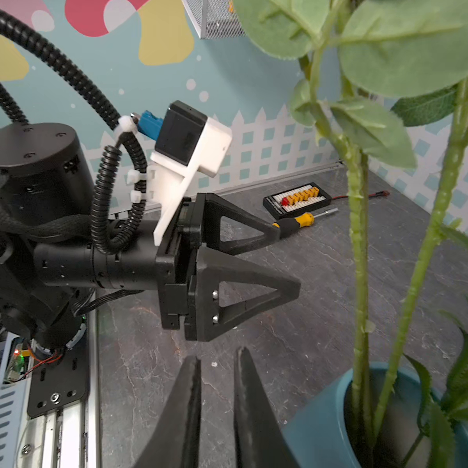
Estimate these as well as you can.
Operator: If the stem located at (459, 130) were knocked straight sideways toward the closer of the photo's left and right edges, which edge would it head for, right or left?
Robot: right
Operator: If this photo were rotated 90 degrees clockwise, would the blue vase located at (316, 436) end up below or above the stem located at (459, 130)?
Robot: above
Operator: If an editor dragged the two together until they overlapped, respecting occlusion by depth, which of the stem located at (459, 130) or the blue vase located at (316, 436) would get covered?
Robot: the blue vase
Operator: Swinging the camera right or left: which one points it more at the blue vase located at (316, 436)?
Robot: right
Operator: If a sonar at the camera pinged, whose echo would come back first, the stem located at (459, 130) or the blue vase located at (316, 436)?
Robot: the stem
